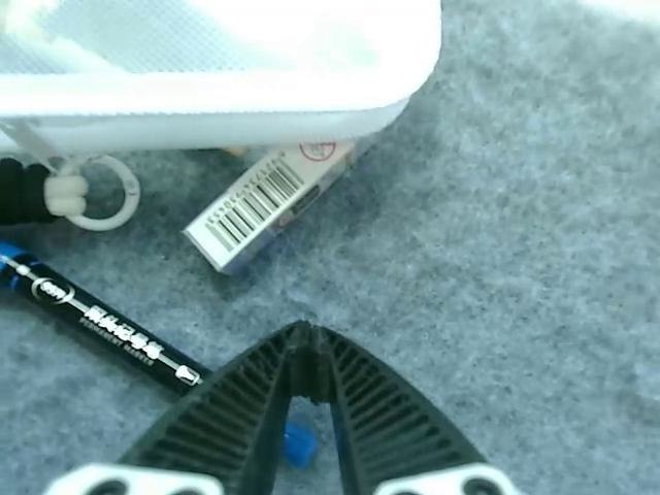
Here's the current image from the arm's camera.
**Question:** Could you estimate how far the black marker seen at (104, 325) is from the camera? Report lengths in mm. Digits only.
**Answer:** 127

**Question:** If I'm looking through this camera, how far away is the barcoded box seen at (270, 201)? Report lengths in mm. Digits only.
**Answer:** 125

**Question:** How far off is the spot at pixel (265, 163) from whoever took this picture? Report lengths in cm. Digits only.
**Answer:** 12.6

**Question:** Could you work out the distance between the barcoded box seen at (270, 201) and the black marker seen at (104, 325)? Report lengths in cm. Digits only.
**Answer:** 5.7

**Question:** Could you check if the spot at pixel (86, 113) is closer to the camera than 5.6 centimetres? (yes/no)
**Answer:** No.

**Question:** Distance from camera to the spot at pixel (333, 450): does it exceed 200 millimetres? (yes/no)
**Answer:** No.

